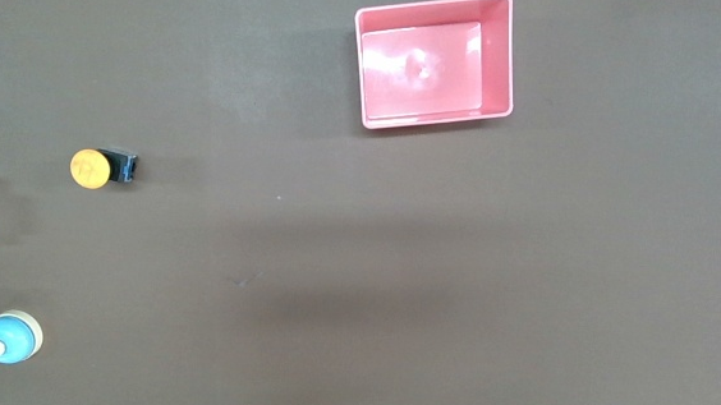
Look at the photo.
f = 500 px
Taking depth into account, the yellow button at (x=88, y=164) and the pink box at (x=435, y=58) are 14.8 inches apart.
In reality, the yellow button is 1.5 inches wide.
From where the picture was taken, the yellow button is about 19.2 inches away.
